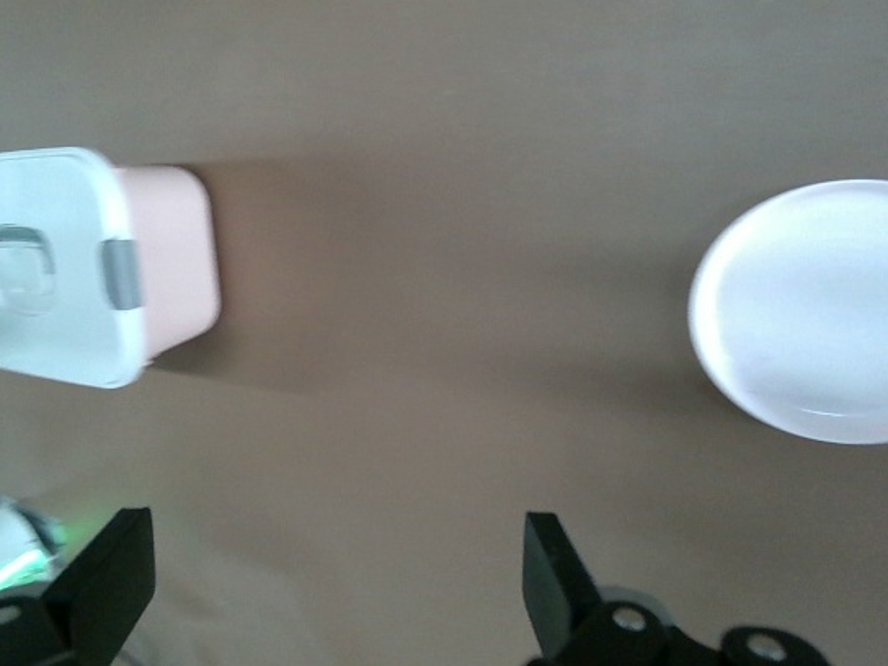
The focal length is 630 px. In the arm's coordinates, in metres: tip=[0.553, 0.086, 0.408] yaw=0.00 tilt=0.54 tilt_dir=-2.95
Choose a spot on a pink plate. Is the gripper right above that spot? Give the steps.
Pink plate: pixel (815, 310)
Where the gripper would land: (623, 272)
Error right in the image ~ 0.133 m
Error up in the image ~ -0.017 m
Image right, in the arm's axes = (cos(yaw), sin(yaw)) = (cos(0.00), sin(0.00)) = (1.000, 0.000)
Image up, in the arm's axes = (-sin(yaw), cos(yaw)) = (0.000, 1.000)
Move = error right * image right + error up * image up = 0.133 * (1.000, 0.000) + (-0.017) * (0.000, 1.000) = (0.133, -0.017) m
Goal = tip + move = (0.553, 0.086) + (0.133, -0.017) = (0.686, 0.069) m
Length of the move = sqrt(0.133**2 + (-0.017)**2) = 0.134 m
Lined up (within 0.02 m)? 0.134 >= 0.02, so no
